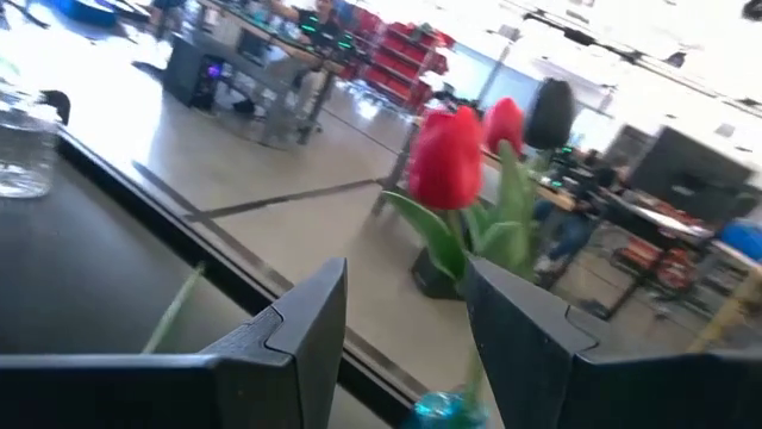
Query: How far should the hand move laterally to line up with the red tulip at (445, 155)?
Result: right by 1.7 cm
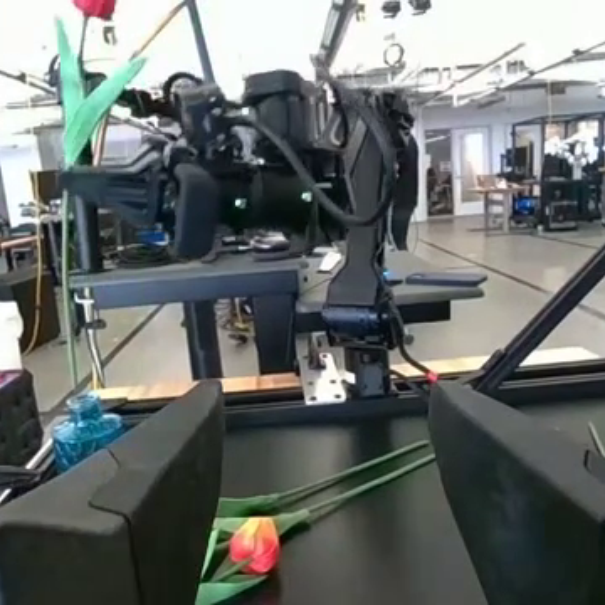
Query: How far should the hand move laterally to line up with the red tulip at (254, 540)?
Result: left by 3.0 cm
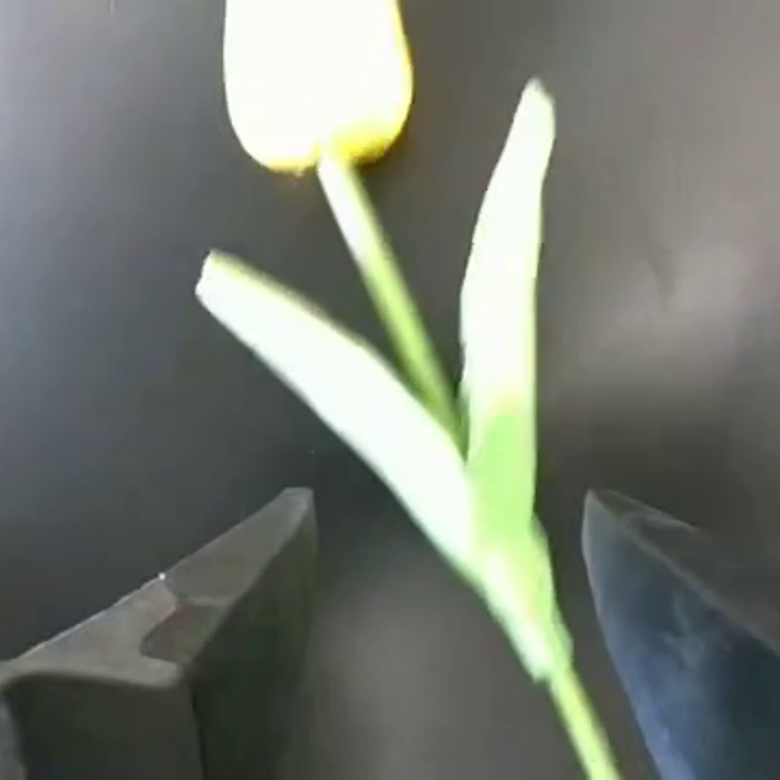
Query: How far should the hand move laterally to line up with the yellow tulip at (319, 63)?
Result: left by 2.3 cm
